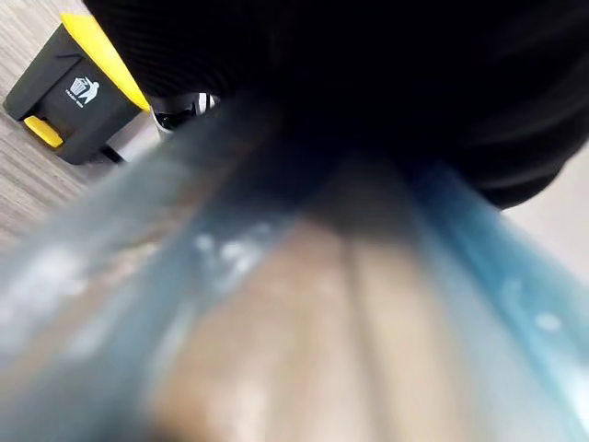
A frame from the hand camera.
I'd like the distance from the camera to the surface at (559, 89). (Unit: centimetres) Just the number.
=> 10
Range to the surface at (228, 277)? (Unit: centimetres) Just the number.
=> 11
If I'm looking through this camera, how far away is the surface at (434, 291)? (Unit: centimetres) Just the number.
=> 10
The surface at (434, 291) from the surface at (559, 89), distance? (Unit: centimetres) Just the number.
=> 9
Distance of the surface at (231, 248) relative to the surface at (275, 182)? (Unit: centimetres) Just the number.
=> 3
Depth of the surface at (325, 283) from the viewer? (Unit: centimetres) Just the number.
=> 10
